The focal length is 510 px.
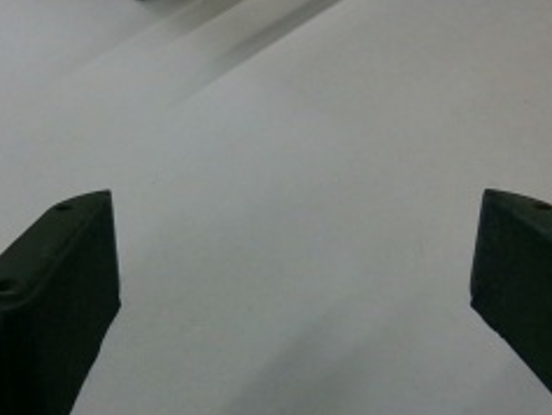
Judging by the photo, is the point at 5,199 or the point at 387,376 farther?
the point at 5,199

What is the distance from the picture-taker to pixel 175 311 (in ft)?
0.542

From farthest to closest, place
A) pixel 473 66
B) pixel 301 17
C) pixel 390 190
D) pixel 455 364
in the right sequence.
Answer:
pixel 301 17
pixel 473 66
pixel 390 190
pixel 455 364

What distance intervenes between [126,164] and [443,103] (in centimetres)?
12.7

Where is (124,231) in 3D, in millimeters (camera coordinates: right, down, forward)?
(-56, 9, 184)

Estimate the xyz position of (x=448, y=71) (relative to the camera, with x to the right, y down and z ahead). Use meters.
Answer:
(0.071, -0.056, 0.208)

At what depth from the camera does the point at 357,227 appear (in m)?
0.174

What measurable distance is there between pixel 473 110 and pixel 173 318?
0.134 meters

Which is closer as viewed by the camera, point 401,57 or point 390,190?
point 390,190

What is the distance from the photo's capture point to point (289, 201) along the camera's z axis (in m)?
0.182

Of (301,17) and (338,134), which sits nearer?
(338,134)

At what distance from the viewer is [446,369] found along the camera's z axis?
14.6 cm

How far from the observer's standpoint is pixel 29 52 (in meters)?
0.262

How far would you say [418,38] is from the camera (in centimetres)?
22.1

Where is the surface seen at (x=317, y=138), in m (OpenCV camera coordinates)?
(0.016, -0.027, 0.195)

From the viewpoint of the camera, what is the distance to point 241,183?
0.188 meters

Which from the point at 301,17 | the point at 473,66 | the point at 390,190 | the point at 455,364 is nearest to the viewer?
the point at 455,364

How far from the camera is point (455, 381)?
0.144m

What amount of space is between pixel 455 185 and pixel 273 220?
6.4cm

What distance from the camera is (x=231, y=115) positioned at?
0.679ft

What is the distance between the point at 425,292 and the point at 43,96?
194mm

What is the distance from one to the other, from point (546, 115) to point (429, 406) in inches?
4.61

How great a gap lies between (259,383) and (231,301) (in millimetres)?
28
